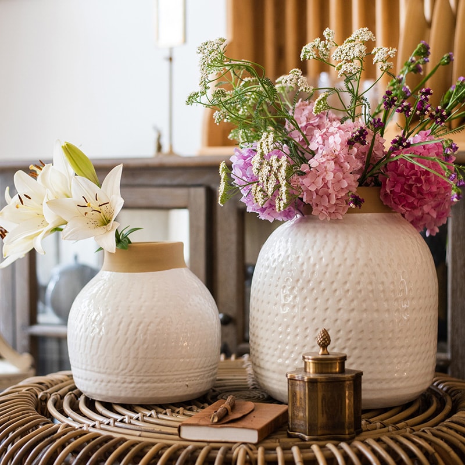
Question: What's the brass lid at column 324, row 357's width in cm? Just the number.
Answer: 5

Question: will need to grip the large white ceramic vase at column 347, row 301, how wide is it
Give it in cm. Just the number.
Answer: 28

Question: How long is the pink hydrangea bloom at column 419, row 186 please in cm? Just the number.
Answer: 14

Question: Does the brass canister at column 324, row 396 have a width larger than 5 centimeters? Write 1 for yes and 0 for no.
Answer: 1

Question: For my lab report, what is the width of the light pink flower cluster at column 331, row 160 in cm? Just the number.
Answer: 15

